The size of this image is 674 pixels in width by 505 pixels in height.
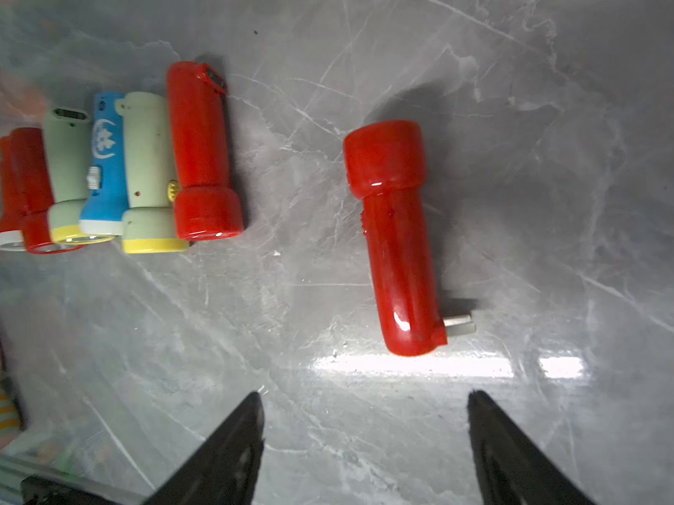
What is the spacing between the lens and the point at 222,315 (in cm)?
26.4

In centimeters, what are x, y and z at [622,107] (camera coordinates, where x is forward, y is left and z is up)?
(12.9, -14.2, 6.7)

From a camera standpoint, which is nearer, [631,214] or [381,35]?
[631,214]

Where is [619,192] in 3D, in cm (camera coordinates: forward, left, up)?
(13.2, -14.4, 2.8)

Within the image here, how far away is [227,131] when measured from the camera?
24.0cm

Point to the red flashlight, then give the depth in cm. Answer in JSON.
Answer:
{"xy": [396, 245], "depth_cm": 15.2}

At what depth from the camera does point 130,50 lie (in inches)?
11.09

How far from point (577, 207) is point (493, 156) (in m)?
0.050

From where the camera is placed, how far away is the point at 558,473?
0.060 meters

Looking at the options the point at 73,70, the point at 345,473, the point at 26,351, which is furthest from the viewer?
the point at 26,351

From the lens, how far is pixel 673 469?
0.134 metres

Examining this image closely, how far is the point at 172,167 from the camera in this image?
0.248 m

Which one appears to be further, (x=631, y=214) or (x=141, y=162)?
(x=141, y=162)

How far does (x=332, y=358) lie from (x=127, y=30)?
34.0cm

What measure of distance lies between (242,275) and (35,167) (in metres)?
0.258

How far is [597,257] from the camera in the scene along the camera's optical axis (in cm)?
13.9

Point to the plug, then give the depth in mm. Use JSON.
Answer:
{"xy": [460, 326], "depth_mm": 171}

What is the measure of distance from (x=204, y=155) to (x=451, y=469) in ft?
0.874

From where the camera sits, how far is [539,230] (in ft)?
0.491
